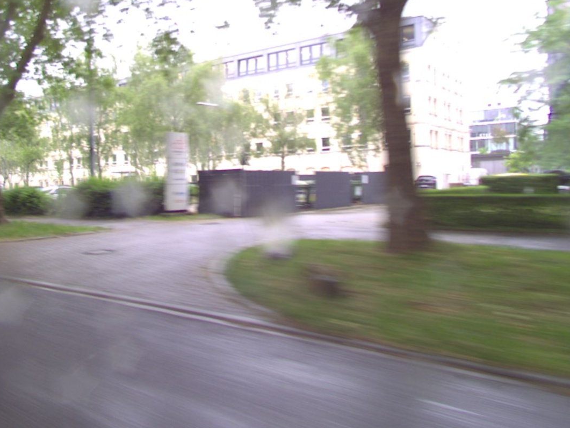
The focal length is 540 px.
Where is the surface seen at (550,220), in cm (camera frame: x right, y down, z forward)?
(587, 12, 1271)

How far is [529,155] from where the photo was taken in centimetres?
4163

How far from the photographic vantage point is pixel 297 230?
13.8m

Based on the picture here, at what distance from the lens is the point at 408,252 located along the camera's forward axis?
883cm

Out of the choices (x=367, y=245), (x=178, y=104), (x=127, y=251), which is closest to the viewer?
(x=367, y=245)

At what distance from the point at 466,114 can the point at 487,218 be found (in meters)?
65.6

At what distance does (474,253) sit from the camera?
8515 millimetres

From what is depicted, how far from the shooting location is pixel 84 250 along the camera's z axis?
12.1m

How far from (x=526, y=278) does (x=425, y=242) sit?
2.02 meters

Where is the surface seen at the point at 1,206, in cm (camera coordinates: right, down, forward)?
(-1004, -26, 1808)

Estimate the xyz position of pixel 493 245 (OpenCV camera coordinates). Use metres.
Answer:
(3.39, 0.49, 9.24)

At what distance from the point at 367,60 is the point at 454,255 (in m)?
3.38

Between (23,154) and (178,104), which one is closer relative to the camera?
(178,104)

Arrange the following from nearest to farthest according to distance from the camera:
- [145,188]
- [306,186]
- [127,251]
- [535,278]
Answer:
[535,278] → [127,251] → [145,188] → [306,186]

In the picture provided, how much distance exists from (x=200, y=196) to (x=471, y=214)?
1176cm

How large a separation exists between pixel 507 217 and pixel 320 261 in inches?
267

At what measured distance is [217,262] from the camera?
9472 mm

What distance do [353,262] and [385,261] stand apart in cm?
51

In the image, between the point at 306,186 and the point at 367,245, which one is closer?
the point at 367,245

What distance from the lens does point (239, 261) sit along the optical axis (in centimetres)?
901

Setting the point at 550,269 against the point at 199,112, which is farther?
the point at 199,112

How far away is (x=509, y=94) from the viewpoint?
38.5 m

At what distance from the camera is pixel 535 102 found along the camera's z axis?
130ft
